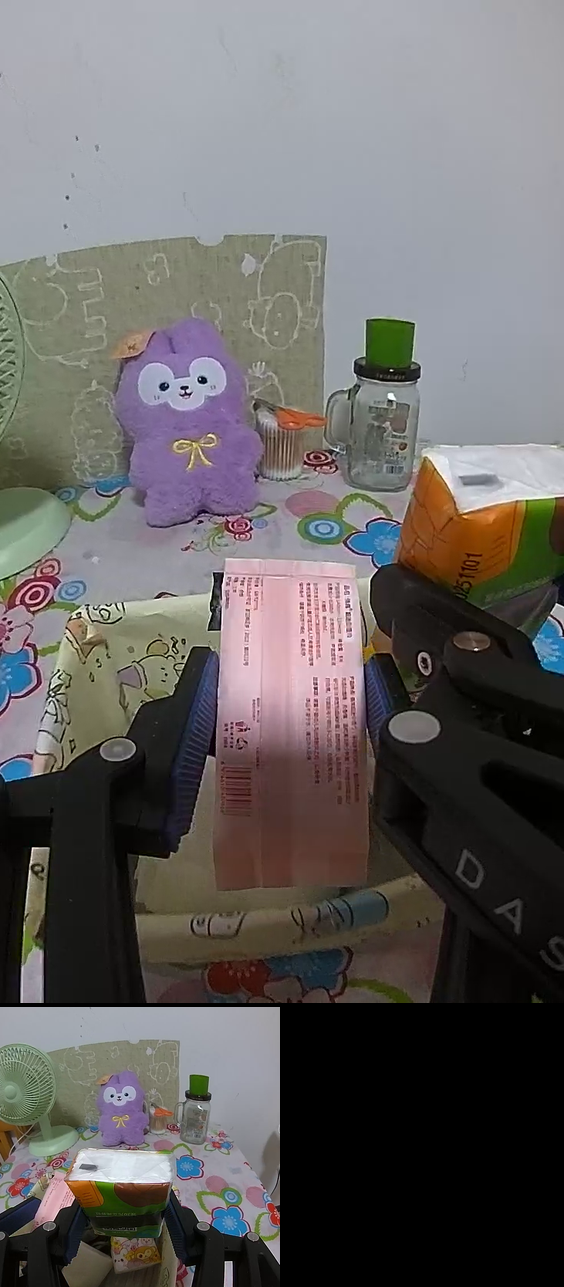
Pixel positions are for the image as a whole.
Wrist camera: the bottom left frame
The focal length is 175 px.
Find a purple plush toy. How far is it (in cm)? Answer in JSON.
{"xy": [121, 1110], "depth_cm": 45.4}
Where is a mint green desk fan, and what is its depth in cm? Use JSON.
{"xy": [22, 1096], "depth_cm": 33.4}
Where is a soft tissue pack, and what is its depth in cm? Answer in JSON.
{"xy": [123, 1181], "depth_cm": 7.8}
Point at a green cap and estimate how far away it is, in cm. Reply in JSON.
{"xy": [198, 1084], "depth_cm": 38.6}
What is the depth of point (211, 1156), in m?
0.411
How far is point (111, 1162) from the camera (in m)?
0.087
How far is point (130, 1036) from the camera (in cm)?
44.7
